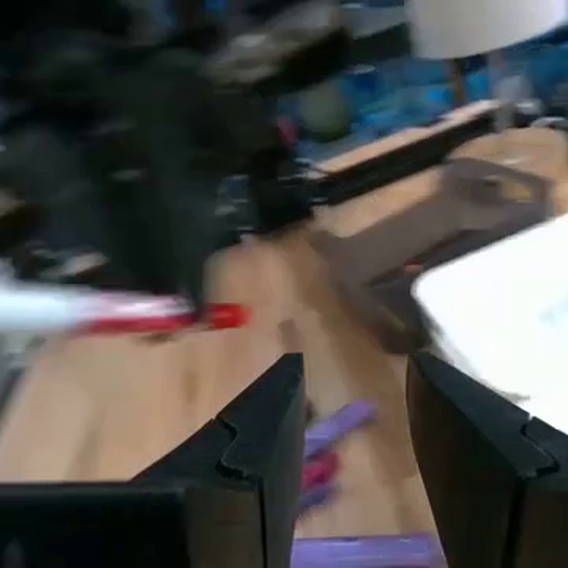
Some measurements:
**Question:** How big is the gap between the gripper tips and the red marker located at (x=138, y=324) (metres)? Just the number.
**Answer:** 0.069

